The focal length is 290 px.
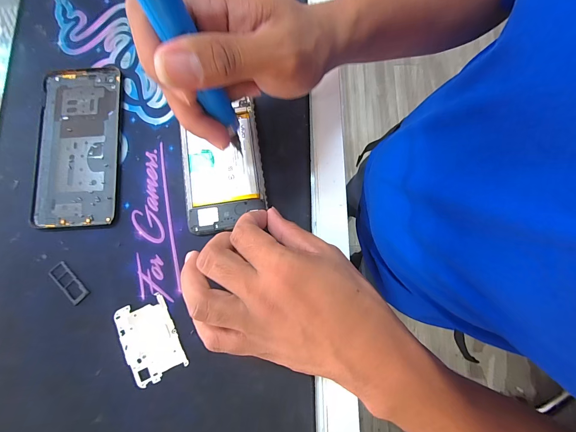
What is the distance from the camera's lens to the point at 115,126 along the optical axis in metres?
0.280

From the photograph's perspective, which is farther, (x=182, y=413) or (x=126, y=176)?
(x=126, y=176)

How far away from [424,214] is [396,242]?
0.066m

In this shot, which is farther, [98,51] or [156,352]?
[98,51]

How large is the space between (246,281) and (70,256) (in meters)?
0.180

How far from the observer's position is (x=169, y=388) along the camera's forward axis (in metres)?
0.237

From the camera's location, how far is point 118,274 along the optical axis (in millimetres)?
256

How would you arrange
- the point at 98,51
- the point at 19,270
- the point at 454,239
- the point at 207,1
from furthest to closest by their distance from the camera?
the point at 98,51
the point at 19,270
the point at 454,239
the point at 207,1

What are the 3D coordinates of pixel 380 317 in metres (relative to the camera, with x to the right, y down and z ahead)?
(0.059, 0.065, 0.187)

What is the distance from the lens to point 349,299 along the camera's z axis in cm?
18.4

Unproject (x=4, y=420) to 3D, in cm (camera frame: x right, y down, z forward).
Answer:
(-22.3, 16.1, 23.2)

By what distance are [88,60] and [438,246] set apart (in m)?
0.373

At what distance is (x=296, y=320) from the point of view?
7.12 inches

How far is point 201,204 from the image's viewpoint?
0.259 metres

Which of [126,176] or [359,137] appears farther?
[359,137]

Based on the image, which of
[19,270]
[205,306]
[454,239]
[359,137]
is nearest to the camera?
[205,306]

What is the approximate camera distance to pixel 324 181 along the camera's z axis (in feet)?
0.888

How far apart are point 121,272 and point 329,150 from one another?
0.217m

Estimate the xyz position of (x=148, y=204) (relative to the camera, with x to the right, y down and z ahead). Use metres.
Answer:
(-0.126, -0.011, 0.266)

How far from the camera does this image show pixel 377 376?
184 mm

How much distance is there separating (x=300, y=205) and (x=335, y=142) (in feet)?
0.231

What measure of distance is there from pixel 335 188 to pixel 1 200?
30.4cm

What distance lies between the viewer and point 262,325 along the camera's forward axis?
0.614 feet
